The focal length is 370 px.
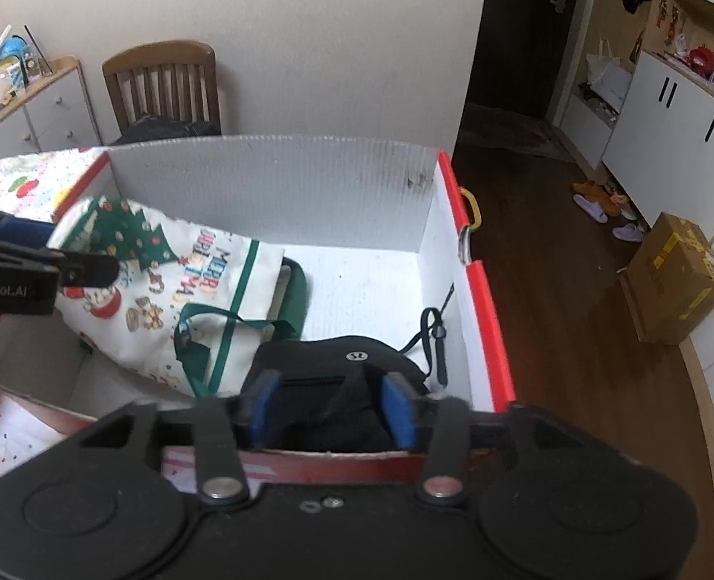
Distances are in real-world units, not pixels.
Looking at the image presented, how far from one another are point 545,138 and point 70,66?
2.785 metres

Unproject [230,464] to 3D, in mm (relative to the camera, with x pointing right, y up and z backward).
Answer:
(-23, -32, -60)

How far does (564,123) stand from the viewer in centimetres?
228.8

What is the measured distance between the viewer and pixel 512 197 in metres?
1.763

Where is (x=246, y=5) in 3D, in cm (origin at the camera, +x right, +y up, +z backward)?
(-29.7, 80.7, -79.6)

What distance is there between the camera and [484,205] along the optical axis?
1683 millimetres

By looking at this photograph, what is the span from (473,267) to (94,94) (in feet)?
4.670

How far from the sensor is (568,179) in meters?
1.989

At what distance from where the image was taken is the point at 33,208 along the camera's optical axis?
35.7 cm

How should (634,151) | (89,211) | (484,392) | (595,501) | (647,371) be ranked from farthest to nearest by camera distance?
1. (634,151)
2. (647,371)
3. (89,211)
4. (484,392)
5. (595,501)

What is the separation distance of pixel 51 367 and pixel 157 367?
9.3cm

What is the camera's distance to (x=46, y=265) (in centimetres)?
10.9

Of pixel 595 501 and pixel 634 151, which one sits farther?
pixel 634 151

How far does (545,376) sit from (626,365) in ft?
1.379

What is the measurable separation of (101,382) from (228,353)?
0.366 ft

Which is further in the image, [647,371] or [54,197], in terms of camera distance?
[647,371]

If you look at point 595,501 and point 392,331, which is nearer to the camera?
point 595,501

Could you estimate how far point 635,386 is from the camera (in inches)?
43.20

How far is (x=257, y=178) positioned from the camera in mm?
279

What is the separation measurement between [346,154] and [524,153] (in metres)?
2.275

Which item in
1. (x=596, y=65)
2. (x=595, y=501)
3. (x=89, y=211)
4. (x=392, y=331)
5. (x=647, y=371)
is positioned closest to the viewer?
(x=595, y=501)

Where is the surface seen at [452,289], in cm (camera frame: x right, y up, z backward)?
(5.7, 0.0, -21.9)

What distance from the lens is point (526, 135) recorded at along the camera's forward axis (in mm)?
2258
